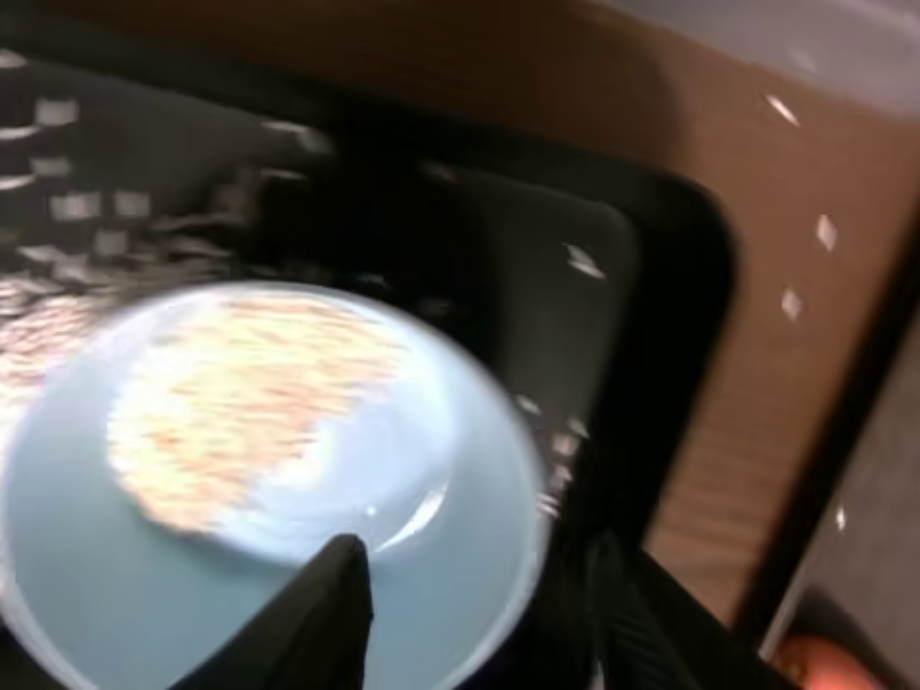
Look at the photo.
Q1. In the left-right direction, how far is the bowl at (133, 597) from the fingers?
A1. For the bowl at (133, 597): 0.092m to the left.

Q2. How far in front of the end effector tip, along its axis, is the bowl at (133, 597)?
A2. Roughly 0.048m.

